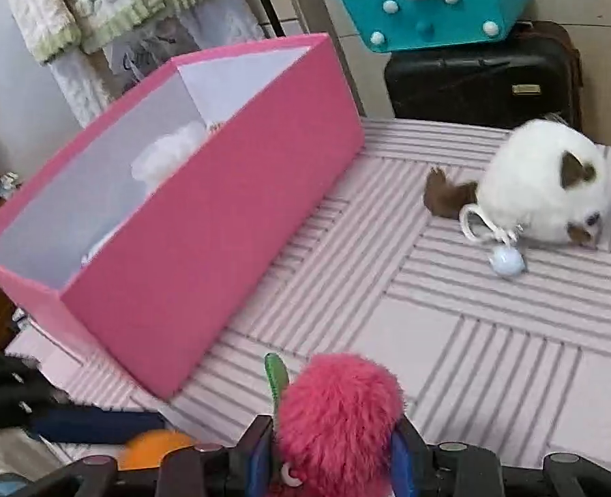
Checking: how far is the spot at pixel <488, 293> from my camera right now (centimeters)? 28.2 centimeters
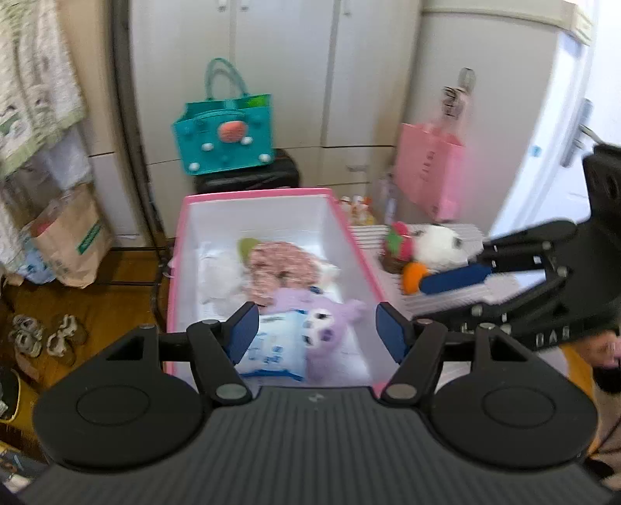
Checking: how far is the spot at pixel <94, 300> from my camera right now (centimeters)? 103.5 centimeters
